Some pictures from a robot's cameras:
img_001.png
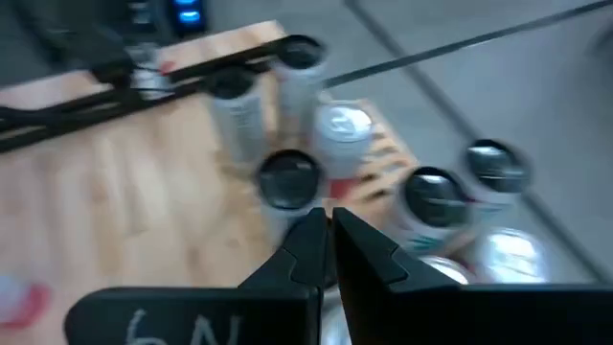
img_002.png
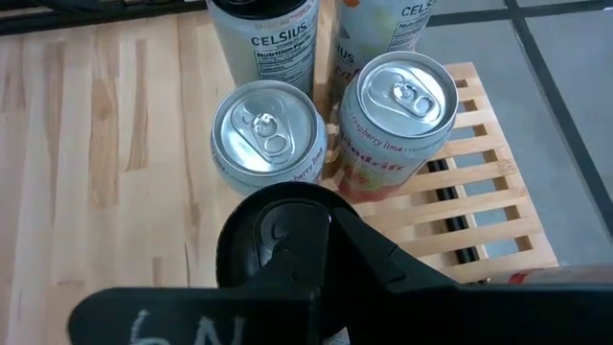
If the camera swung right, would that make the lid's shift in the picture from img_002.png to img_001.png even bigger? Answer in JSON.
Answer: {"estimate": "yes"}
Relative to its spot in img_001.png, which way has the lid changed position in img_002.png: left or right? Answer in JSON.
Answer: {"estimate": "right"}
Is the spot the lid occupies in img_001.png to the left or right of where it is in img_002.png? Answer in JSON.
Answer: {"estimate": "left"}
